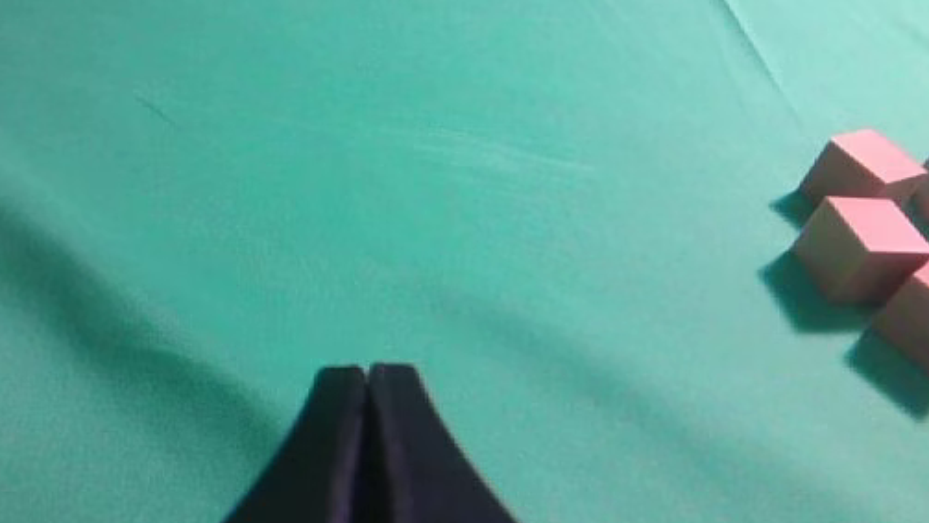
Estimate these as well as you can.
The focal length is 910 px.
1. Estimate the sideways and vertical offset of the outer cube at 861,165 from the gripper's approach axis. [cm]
20.4cm to the right, then 5.1cm down.
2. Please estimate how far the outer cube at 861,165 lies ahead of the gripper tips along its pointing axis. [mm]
Approximately 255mm.
